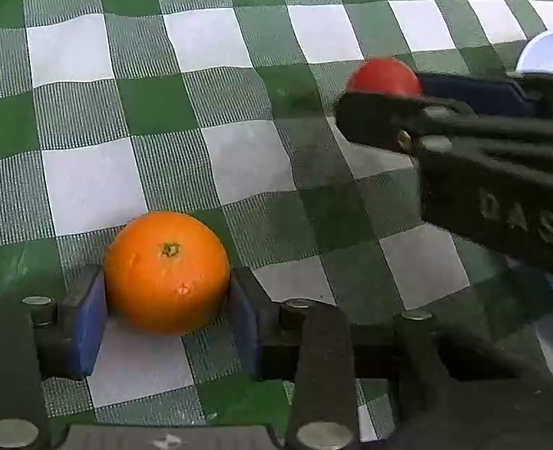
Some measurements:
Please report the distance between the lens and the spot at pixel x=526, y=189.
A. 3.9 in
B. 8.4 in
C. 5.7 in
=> A. 3.9 in
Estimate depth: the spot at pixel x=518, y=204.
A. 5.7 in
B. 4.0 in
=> B. 4.0 in
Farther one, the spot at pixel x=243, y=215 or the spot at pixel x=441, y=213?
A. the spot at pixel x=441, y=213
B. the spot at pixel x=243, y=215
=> B. the spot at pixel x=243, y=215
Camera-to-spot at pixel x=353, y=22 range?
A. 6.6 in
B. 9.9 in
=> B. 9.9 in
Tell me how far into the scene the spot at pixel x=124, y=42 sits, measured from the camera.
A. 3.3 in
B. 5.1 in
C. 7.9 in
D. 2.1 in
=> C. 7.9 in
